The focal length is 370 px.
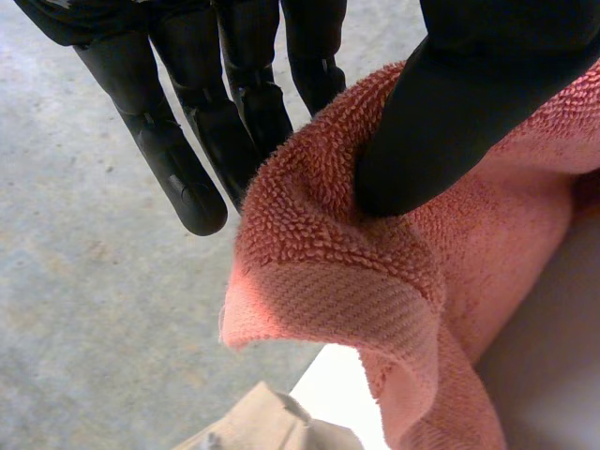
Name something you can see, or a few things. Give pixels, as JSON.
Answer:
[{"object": "towel", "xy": [328, 282]}]

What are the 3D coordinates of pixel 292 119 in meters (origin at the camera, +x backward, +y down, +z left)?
(-0.710, -0.210, 0.017)

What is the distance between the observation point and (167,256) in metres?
0.631

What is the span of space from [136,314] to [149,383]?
0.380ft

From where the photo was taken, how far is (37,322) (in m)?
0.578

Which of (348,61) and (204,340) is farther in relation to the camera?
(348,61)

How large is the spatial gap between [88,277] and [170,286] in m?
0.130

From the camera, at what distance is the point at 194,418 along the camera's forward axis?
61.1 cm

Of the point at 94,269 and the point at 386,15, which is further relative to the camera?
the point at 386,15

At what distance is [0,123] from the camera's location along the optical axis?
0.600 meters

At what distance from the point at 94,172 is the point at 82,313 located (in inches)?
9.30

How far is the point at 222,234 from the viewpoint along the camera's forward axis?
2.150ft

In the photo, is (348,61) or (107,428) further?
(348,61)

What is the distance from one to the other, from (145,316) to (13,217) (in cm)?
26.3

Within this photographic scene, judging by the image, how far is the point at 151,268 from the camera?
62.3 cm

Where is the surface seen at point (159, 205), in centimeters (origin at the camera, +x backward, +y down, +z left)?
(-63.8, -3.9, 24.5)

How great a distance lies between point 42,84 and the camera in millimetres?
620

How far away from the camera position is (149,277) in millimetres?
621
